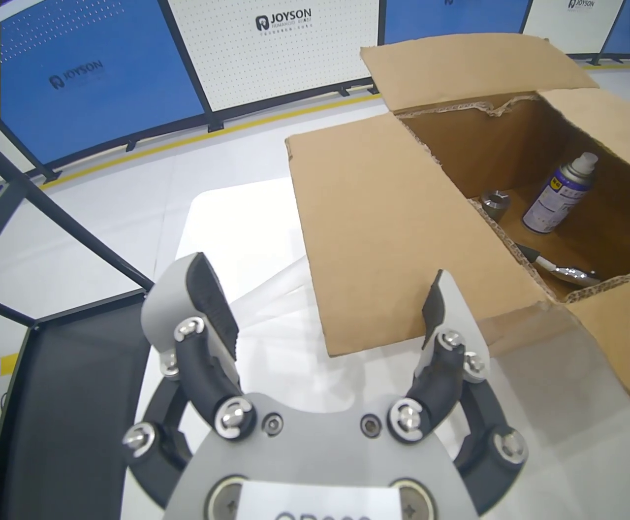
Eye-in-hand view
**Depth of the spot at 119,305 from the viewer?
[A] 0.91 m [B] 2.41 m [C] 0.56 m [D] 1.48 m**
[C]

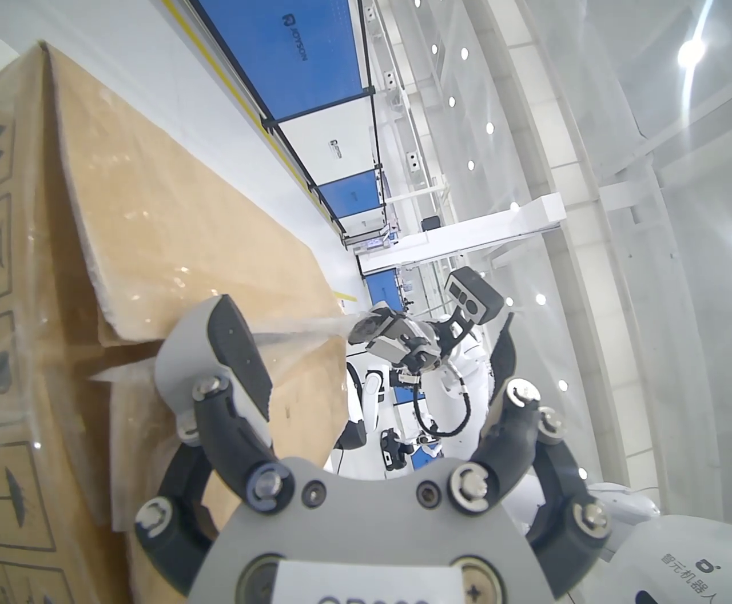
**Depth of the spot at 589,185 from the viewer?
[A] 6.11 m [B] 3.77 m**
[A]

